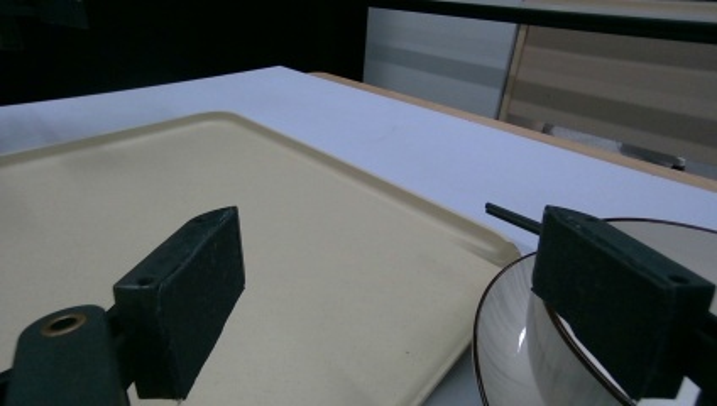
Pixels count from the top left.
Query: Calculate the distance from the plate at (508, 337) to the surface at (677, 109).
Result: Best guess: 53 inches.
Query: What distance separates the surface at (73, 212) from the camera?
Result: Approximately 10 inches.
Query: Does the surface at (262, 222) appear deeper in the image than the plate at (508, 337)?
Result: yep
